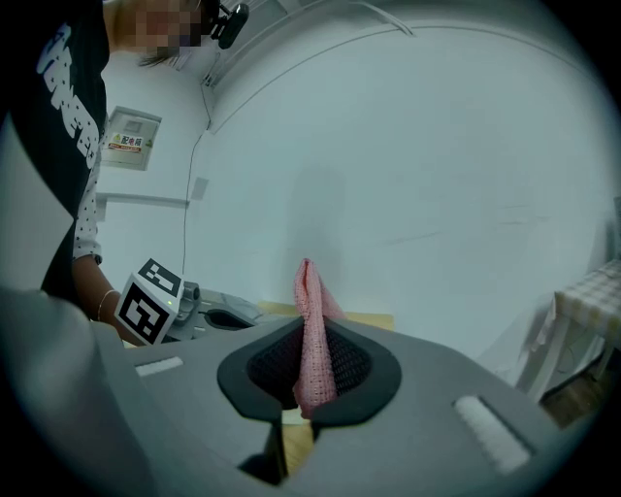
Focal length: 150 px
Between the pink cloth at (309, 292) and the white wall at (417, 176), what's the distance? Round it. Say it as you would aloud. forty-seven centimetres
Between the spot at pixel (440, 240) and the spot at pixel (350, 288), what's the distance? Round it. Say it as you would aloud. thirty-two centimetres
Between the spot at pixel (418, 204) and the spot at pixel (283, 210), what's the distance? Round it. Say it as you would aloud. fifty-one centimetres
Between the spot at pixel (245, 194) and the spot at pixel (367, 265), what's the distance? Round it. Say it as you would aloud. seventy-two centimetres
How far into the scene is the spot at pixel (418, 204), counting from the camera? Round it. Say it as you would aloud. thirty-seven centimetres
